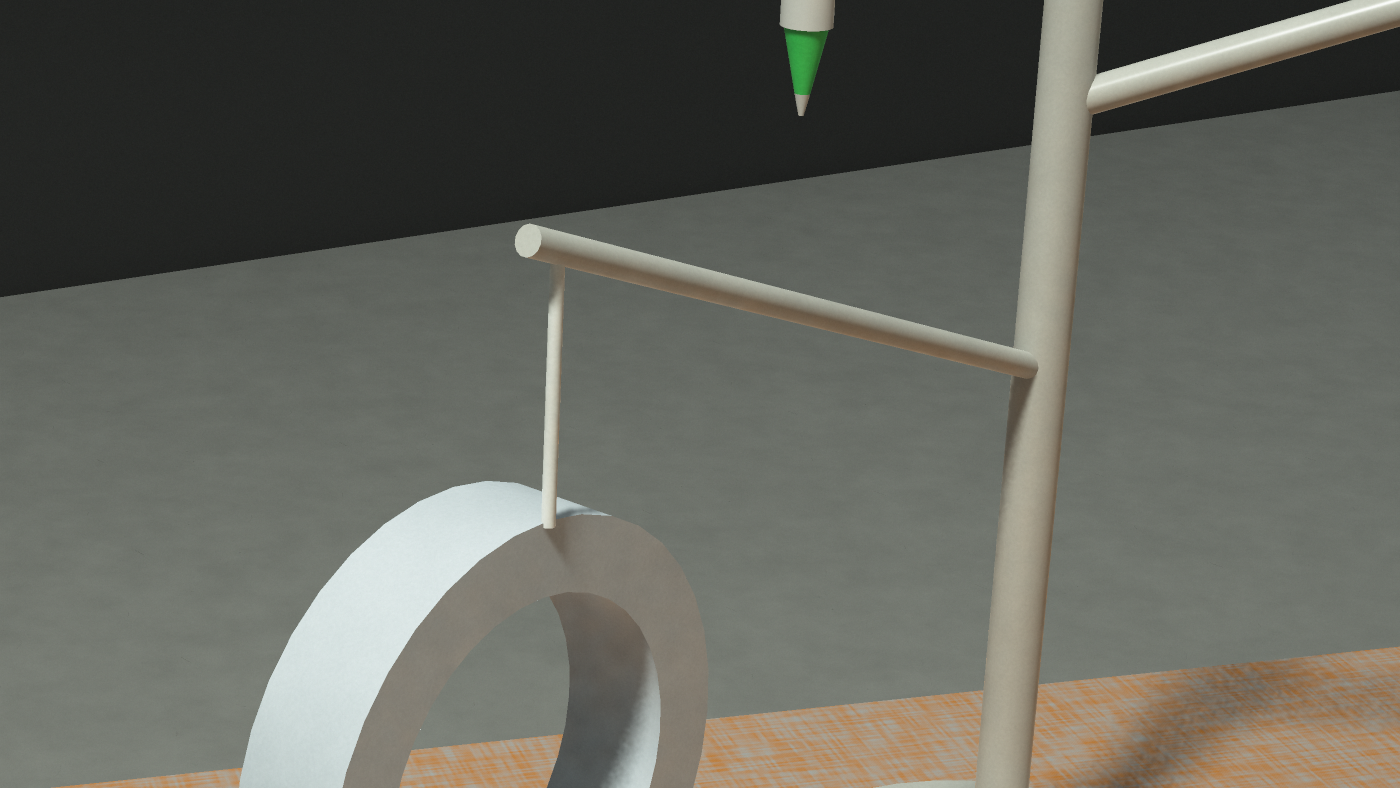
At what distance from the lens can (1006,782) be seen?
694 mm

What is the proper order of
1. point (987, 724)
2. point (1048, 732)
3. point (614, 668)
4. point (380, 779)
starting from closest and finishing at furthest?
point (380, 779) < point (614, 668) < point (987, 724) < point (1048, 732)

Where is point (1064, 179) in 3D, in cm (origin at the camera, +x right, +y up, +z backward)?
(8.0, 4.7, -64.7)

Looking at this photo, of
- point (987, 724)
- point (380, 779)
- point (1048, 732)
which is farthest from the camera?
point (1048, 732)

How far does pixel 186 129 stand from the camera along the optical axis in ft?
12.449

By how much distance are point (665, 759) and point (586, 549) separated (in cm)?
5.9

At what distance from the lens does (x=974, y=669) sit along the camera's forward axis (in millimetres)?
2774

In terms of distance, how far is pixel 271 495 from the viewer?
3.108 meters

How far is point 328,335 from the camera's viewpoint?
3.625m

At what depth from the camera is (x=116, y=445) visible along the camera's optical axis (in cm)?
322.6

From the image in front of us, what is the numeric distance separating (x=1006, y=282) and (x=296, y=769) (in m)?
3.502

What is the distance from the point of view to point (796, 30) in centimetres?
79.1

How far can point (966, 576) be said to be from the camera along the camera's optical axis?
299.1cm

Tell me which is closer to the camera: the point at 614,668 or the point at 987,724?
the point at 614,668

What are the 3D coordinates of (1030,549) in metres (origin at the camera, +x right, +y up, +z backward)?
(0.075, -0.035, -0.675)

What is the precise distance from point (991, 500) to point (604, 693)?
8.615 ft

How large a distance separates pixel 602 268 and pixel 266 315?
3.199 m

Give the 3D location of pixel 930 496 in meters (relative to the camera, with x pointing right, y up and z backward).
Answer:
(0.249, -0.111, -3.201)

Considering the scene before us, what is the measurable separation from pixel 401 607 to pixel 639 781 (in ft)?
0.284

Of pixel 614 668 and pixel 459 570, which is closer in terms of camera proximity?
pixel 459 570

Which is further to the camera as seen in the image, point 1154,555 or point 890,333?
point 1154,555

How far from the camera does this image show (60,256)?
3.739m

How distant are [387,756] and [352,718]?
1.1 centimetres
